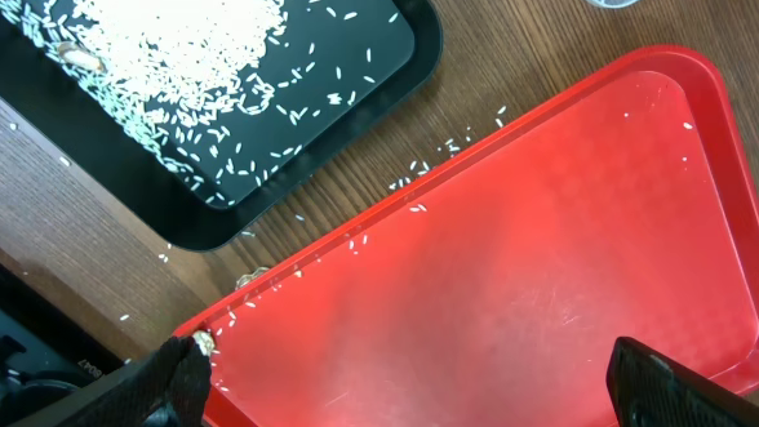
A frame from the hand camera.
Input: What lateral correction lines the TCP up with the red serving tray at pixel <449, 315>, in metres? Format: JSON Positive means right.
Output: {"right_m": 0.030}
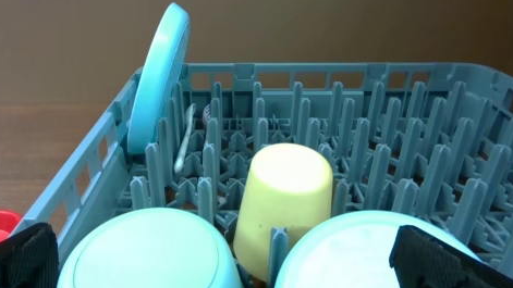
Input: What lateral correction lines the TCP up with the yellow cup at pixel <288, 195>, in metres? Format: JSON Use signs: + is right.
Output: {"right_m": 0.040}
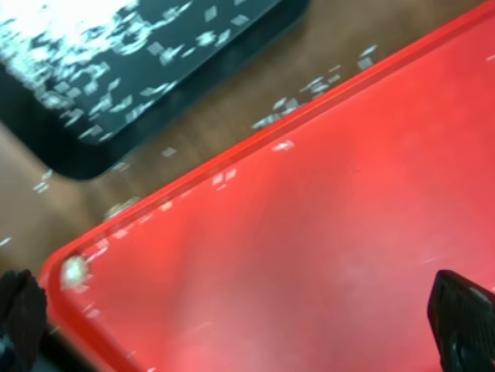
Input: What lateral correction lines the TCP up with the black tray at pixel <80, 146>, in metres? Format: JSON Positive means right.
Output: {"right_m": -0.103}
